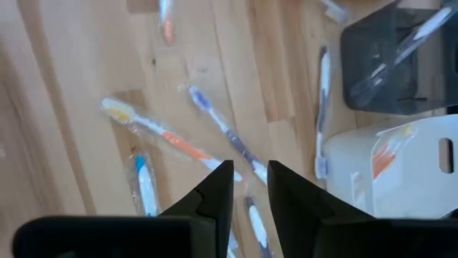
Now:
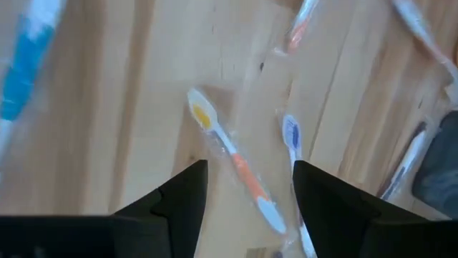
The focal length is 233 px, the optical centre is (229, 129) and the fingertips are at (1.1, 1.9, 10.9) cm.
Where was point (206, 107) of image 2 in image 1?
[121, 107]
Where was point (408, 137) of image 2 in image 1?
[317, 63]
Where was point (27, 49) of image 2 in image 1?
out of view
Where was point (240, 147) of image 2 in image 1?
[167, 125]
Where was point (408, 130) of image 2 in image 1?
[314, 57]
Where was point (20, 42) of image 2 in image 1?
out of view
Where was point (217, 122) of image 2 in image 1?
[135, 114]
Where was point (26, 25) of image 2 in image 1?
out of view
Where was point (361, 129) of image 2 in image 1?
[267, 74]
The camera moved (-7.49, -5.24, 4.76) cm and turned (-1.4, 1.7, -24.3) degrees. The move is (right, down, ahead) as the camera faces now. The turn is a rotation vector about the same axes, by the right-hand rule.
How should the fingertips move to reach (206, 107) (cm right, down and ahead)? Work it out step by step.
In image 1: (121, 107)
Lens distortion: small
With the camera's turn undone = (121, 107) rotated by (1.4, -1.7, 24.3) degrees = (132, 56)
Disparity in x = 132 - 206 = -74 px
Pixels from centre = 132 - 229 = -97 px
Depth = (focal length * move right - pixels from centre * move ahead) / disparity = (233 * (-7.49) - (-97) * 4.76) / (-74) = (-1745.17 - (-461.72)) / (-74) = -1283.45 / (-74) = 17.3 cm
Right of the camera = (x - centre x) * depth / focal length = (206 - 229) * 17.3 / 233 = -1.7 cm
Down from the camera = (y - centre y) * depth / focal length = (107 - 129) * 17.3 / 233 = -1.6 cm
Offset = (right, down, depth) - fingertips = (-1.7, -1.6, 17.3) - (1.1, 1.9, 10.9) = (-2.8, -3.5, 6.4) cm
Between the fingers? no
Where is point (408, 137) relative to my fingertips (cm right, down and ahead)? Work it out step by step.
In image 1: (317, 63)
Lens distortion: small
With the camera's turn undone = (317, 63) rotated by (1.4, -1.7, 24.3) degrees = (330, 98)
Disparity in x = 330 - 408 = -78 px
Pixels from centre = 330 - 229 = 101 px
Depth = (focal length * move right - pixels from centre * move ahead) / disparity = (233 * (-7.49) - 101 * 4.76) / (-78) = (-1745.17 - 480.76) / (-78) = -2225.93 / (-78) = 28.5 cm
Right of the camera ~ 22.3 cm
Down from the camera ~ 1.0 cm
Offset = (right, down, depth) - fingertips = (22.3, 1.0, 28.5) - (1.1, 1.9, 10.9) = (21.2, -0.9, 17.6) cm
Between the fingers? no
